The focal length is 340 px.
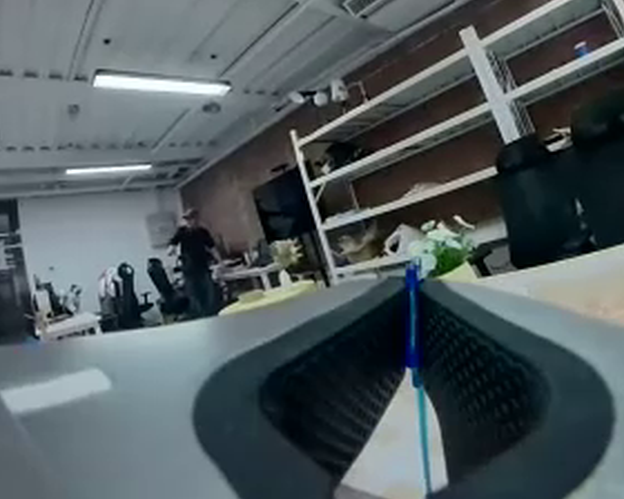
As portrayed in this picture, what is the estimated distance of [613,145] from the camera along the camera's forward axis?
855 mm

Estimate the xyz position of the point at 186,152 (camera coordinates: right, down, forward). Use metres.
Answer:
(-1.986, -1.366, 5.216)

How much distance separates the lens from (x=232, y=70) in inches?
127.80

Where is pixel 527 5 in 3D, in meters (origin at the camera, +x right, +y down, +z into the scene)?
(1.630, -1.837, 1.770)

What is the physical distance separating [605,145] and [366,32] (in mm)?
2721

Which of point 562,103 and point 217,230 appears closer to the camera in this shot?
point 562,103

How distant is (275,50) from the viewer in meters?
3.06

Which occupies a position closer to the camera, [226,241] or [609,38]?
[609,38]

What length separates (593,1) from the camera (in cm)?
124.0

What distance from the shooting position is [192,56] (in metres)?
2.93

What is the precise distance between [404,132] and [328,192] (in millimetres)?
1069

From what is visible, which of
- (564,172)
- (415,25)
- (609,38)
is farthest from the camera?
(415,25)

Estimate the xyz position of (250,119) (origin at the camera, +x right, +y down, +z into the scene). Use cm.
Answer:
(-90.5, -171.0, 452.4)

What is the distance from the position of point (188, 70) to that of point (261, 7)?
3.807 ft

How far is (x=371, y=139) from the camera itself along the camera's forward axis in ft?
10.58

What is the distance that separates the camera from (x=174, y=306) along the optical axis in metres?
5.13

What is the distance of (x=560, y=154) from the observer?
4.149ft

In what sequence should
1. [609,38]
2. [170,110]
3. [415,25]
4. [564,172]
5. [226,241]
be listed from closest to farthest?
[564,172] → [609,38] → [415,25] → [170,110] → [226,241]

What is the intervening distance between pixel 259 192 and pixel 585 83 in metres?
3.60

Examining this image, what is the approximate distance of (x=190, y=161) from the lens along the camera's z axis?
5.49 metres

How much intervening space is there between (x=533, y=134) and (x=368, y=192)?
2111mm

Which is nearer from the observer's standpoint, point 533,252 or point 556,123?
point 533,252

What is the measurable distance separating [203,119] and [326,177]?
7.436ft
